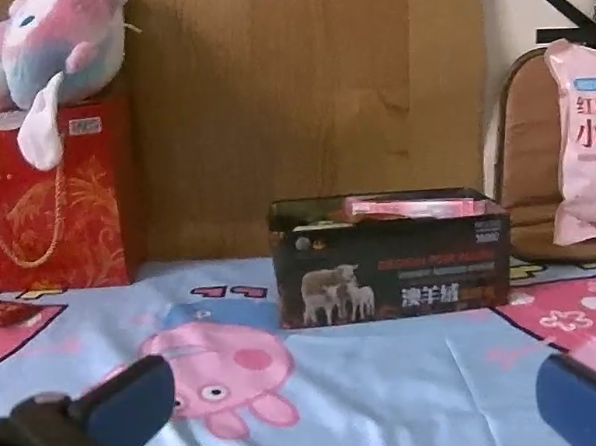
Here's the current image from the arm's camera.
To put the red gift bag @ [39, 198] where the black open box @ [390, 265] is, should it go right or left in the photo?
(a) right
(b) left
a
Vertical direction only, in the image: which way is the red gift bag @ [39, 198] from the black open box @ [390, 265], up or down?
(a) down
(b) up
b
